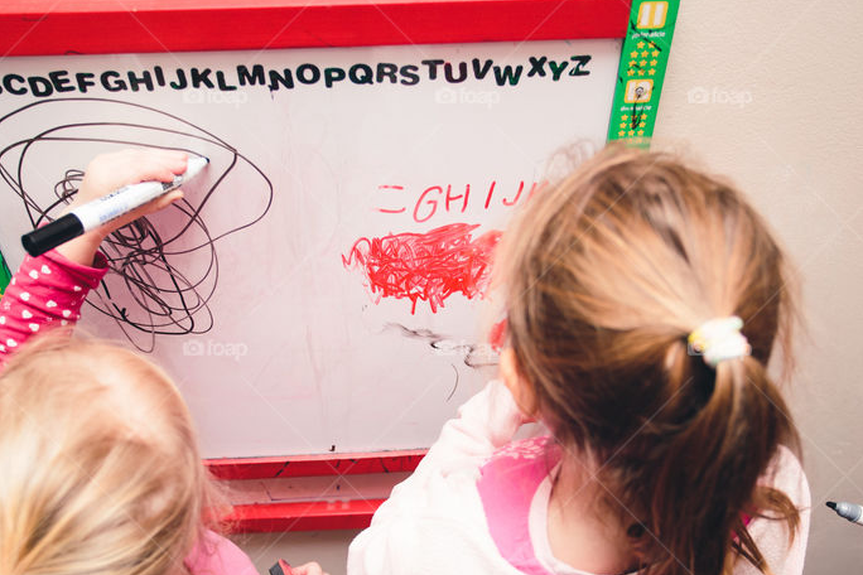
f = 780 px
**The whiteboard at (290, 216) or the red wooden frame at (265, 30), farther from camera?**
the whiteboard

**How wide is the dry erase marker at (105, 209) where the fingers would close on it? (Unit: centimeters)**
1.8cm

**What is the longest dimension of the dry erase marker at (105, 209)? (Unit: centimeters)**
14.0cm

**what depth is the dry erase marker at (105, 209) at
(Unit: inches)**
21.7in

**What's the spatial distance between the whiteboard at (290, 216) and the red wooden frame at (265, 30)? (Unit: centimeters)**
15.0cm

